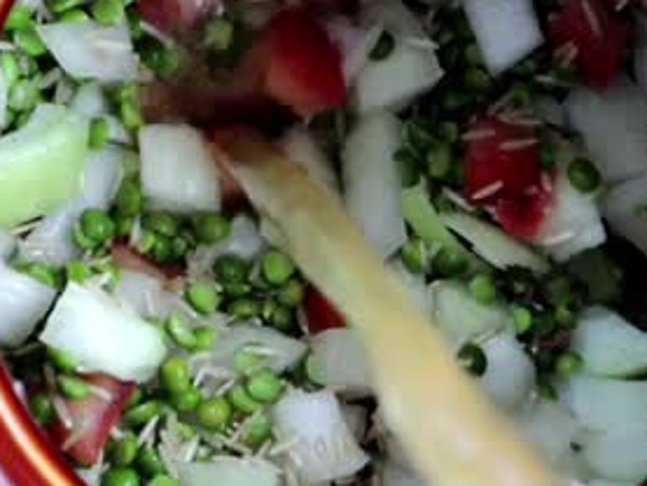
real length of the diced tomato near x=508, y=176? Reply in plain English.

About 25mm, I think.

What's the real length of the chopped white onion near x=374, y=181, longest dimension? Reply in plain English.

Around 28mm long.

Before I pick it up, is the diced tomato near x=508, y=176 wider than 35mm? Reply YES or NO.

NO

